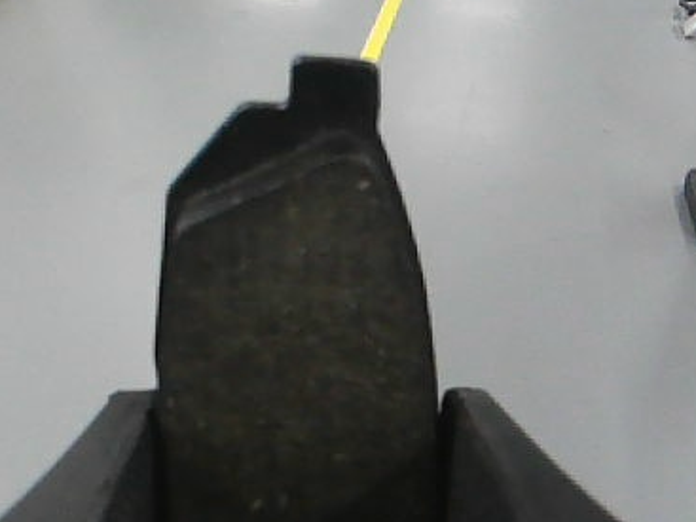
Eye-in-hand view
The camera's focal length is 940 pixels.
Taking depth into account, pixel x=469, y=243 and pixel x=355, y=164 are 190 centimeters apart.
Taking depth into account, pixel x=683, y=409 and pixel x=74, y=363 are 105 centimeters apart.
Taking depth into account, pixel x=230, y=378 and pixel x=596, y=323 are 175 centimeters apart.
Comparing pixel x=683, y=409 with pixel x=355, y=164, the nearer to the camera is pixel x=355, y=164.
Pixel x=596, y=323 lies at roughly 180 centimeters from the camera.
Pixel x=230, y=378 has a depth from the camera of 12 centimeters.
Between pixel x=74, y=363 and pixel x=469, y=243, the lens is nearest to pixel x=74, y=363.
